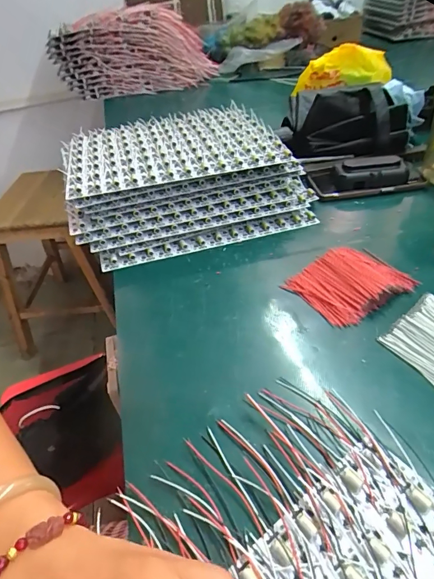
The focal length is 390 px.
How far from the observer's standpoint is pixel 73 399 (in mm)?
670

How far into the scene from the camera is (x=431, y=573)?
22.1 centimetres

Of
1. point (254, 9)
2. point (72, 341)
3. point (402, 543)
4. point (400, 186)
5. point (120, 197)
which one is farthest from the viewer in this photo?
point (72, 341)

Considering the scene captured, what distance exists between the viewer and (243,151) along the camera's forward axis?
527 mm

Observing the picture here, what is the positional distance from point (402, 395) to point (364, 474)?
78 millimetres

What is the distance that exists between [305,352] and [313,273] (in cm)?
10.3

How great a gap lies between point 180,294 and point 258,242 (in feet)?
0.43

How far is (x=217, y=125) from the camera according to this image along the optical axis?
608mm

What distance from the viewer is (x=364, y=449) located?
280 millimetres

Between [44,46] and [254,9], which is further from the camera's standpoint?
[254,9]

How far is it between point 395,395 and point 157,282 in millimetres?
271

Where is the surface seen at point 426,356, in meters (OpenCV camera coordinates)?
(0.179, 0.057, 0.331)

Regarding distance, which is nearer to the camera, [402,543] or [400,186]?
[402,543]

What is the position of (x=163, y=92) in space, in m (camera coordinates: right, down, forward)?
(-0.139, -0.510, 1.016)

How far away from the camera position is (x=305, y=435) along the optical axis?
292mm

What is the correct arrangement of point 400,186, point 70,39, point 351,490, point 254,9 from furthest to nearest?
point 254,9, point 70,39, point 400,186, point 351,490

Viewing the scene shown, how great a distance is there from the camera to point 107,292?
1160mm

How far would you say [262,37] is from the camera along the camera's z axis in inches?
39.69

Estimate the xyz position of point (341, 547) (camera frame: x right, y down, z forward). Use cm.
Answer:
(7.6, 15.8, 23.5)

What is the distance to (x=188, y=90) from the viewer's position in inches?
40.62

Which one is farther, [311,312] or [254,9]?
[254,9]

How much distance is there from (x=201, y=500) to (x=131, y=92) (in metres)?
1.06

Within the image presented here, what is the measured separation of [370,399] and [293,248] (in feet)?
0.72
